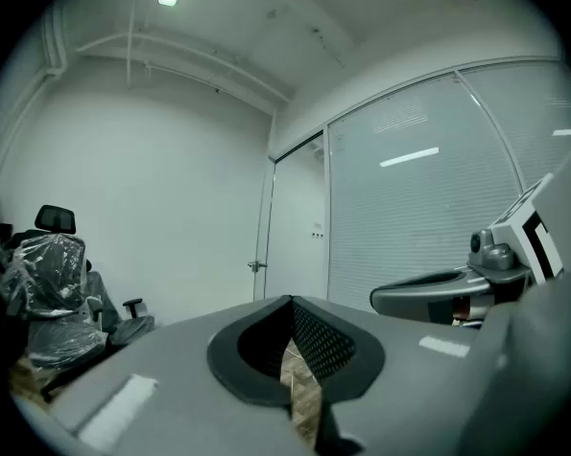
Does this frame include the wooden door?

no

Please tell me the depth of the door as seen from the camera. Answer in cm. Number only.

139.3

In this image, which is closer: the spot at (369, 160) or the spot at (159, 216)?

spot at (369, 160)

The spot at (369, 273) is how far from the camera in cm? Number only.

78.9

